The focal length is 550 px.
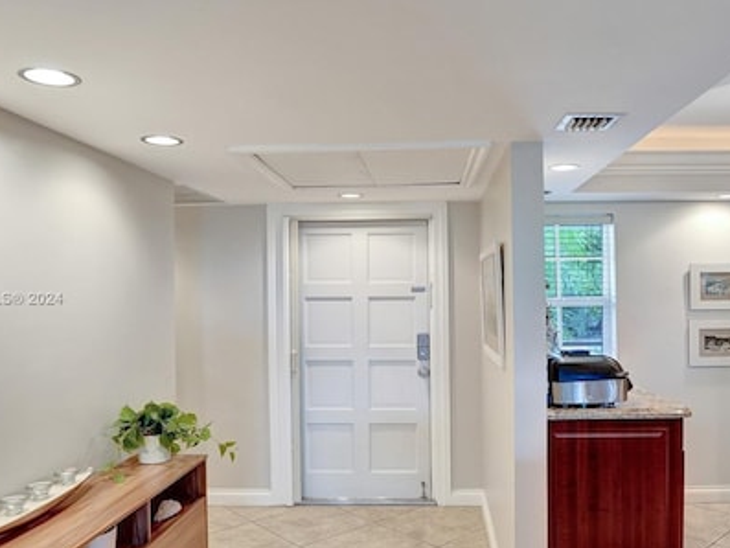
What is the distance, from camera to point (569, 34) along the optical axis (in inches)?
55.2

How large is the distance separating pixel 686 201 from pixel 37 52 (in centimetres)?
382

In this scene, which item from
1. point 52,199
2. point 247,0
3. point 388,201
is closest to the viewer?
point 247,0

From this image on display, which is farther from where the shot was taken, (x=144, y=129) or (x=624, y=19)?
(x=144, y=129)

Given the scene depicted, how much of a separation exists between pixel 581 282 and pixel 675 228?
75cm

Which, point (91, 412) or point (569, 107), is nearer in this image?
point (569, 107)

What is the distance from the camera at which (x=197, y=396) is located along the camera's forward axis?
13.5ft

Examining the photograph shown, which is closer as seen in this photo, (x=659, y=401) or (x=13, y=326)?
(x=13, y=326)

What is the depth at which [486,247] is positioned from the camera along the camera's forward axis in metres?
3.38

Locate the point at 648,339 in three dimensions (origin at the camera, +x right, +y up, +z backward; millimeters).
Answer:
(2042, -470, -3776)

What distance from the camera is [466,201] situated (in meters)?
3.94

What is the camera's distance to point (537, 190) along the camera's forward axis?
2334 mm

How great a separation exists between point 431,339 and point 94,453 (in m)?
2.23

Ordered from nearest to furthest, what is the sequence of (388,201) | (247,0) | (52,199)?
(247,0)
(52,199)
(388,201)

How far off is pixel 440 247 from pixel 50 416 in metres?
2.56

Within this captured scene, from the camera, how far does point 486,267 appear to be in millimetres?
3224

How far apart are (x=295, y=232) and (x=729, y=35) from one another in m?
3.14

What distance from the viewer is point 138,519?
220cm

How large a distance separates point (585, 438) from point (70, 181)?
263cm

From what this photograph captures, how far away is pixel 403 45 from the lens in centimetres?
149

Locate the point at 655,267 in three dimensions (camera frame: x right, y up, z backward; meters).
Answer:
(2.10, 0.05, -3.80)

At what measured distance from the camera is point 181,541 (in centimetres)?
245

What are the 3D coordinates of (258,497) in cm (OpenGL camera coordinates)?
(-76, -163, -404)
